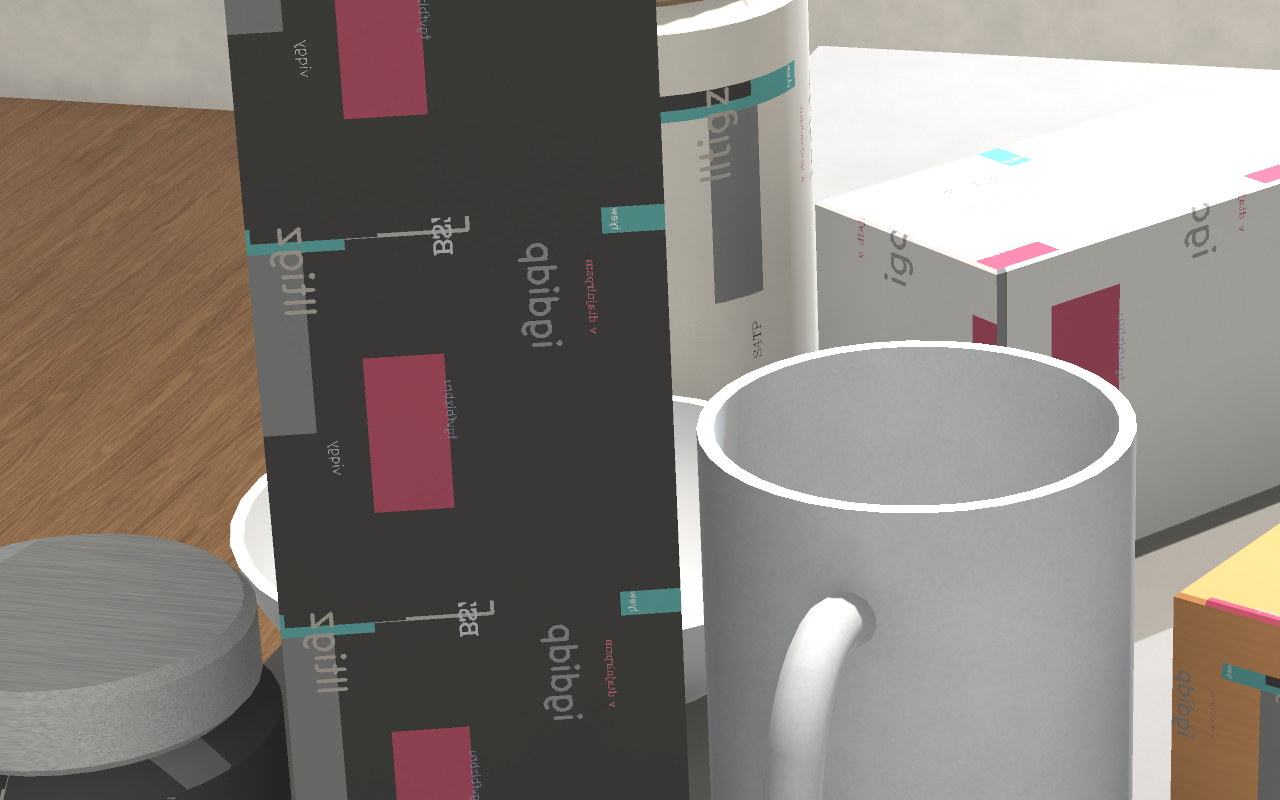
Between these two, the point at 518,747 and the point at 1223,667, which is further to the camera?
the point at 1223,667

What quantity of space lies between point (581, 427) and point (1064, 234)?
13.46 inches

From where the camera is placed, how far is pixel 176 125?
3751mm

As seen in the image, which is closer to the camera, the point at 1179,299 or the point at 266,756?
the point at 266,756

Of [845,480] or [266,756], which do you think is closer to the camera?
[266,756]

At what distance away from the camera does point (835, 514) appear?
0.612 m

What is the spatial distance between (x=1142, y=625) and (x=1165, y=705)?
0.039m

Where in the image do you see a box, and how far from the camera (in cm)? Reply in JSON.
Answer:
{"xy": [1096, 279], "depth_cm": 81.2}

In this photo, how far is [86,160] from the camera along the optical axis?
3657mm

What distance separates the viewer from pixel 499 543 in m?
0.494

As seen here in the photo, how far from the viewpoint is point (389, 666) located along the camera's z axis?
0.500 meters

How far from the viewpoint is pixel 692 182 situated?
838mm

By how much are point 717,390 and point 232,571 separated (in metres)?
0.275

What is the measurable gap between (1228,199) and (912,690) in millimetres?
247

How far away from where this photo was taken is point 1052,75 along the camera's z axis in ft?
3.868

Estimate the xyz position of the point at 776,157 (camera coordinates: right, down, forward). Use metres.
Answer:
(0.032, -0.057, 0.851)

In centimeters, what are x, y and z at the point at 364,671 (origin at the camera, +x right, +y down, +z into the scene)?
(-3.8, 3.8, 50.0)

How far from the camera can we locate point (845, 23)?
3.547 m
